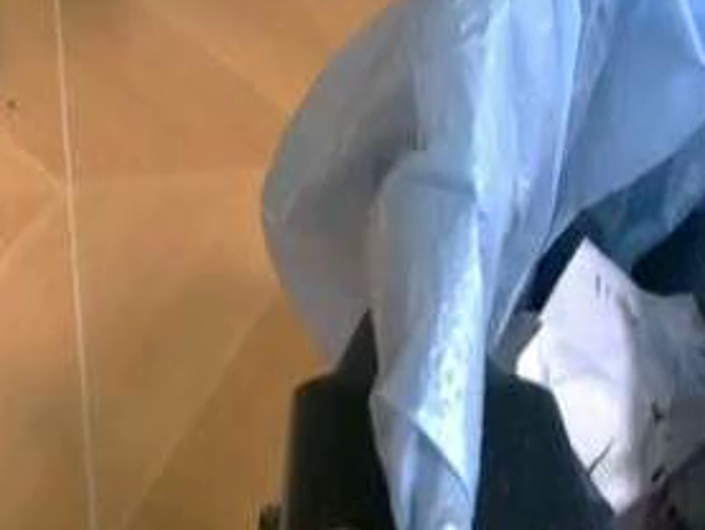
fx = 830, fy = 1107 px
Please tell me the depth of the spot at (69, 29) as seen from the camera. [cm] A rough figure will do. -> about 58 centimeters
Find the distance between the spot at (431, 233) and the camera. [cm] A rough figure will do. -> about 12 centimeters
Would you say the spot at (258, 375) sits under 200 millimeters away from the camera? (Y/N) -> N
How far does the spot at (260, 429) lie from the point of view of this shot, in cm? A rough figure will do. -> about 48 centimeters
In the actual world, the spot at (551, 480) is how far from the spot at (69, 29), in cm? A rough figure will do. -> about 54 centimeters
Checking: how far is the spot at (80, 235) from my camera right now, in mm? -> about 506 millimeters
